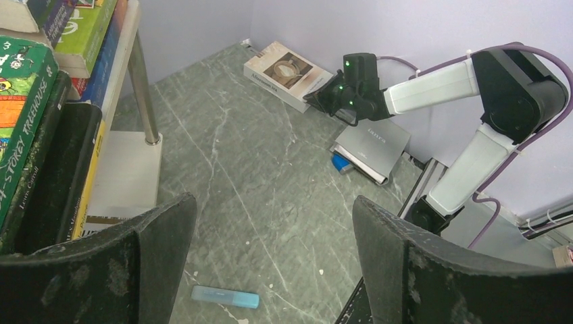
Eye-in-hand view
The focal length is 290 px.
**Question:** A curtain is lowered over the photo from its top edge. Which of the black book at pixel (51, 214) or the shelf post at pixel (136, 65) gets covered first?
**Answer:** The shelf post

**Question:** Rejecting the object shown higher in the frame, which of the black book at pixel (51, 214) or the shelf post at pixel (136, 65) would be chosen?
**Answer:** The black book

